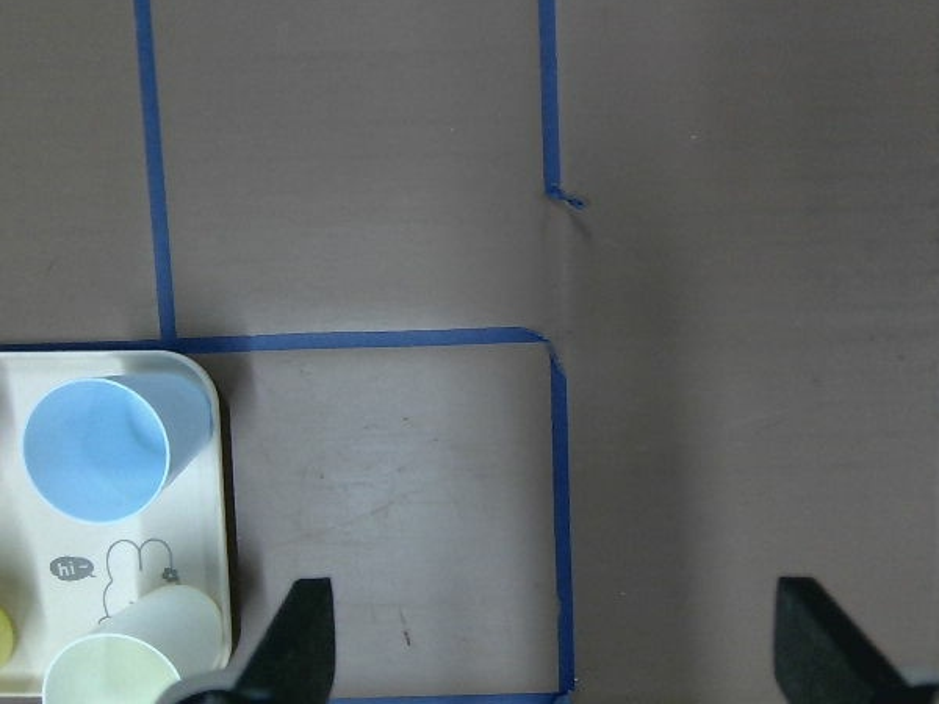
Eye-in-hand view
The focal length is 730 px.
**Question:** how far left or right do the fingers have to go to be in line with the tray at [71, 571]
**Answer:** 29 centimetres to the left

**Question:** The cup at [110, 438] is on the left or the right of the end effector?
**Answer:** left

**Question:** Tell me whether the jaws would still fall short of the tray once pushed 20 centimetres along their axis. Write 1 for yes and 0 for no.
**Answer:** 1

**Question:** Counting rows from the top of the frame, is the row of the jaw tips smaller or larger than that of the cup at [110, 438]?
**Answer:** larger

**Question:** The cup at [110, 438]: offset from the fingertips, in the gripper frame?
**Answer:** 25 centimetres to the left, then 4 centimetres down, then 27 centimetres forward

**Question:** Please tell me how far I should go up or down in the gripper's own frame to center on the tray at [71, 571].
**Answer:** 13 centimetres down

